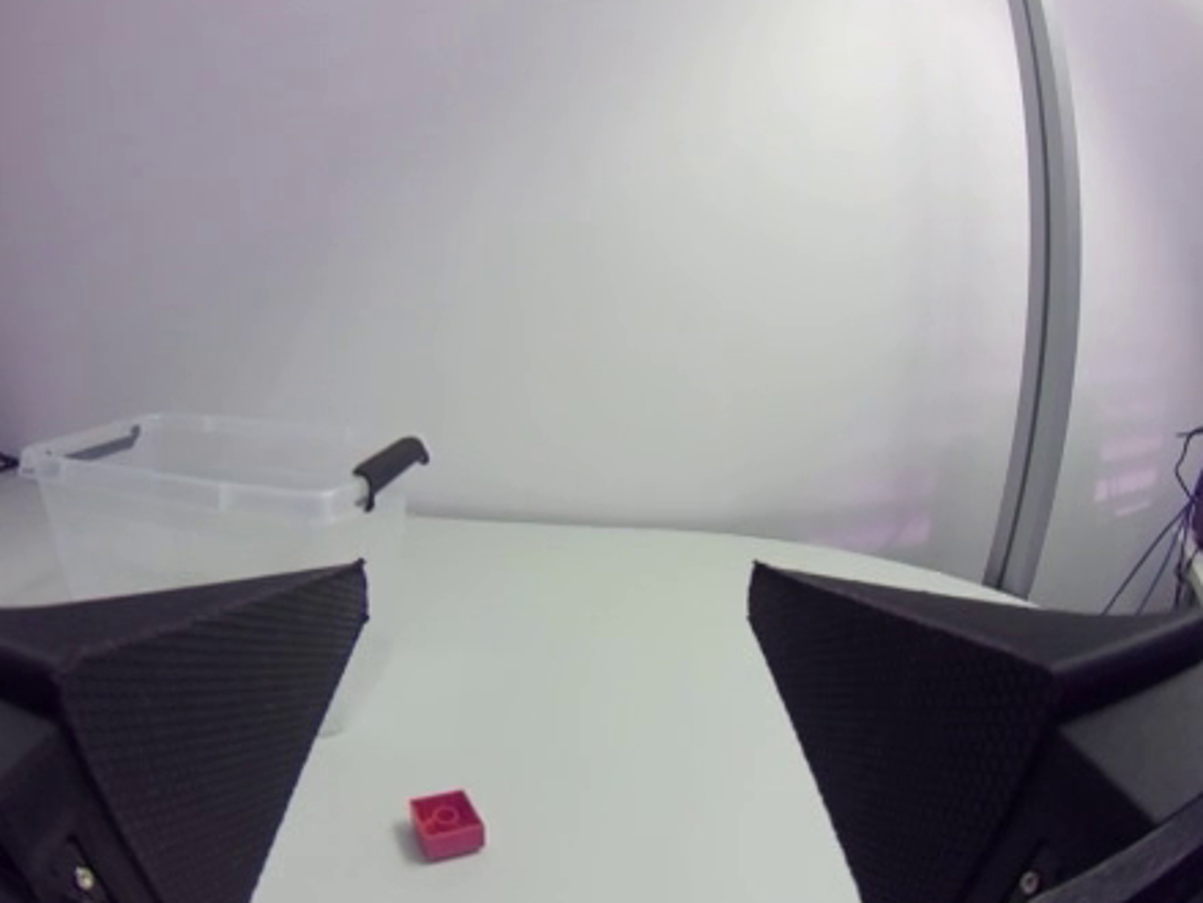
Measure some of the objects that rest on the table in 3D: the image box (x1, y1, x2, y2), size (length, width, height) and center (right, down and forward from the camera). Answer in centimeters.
- small red box: [410, 791, 484, 862], [3.5, 3.2, 2.3], [-7.8, 20.2, 27.9] cm

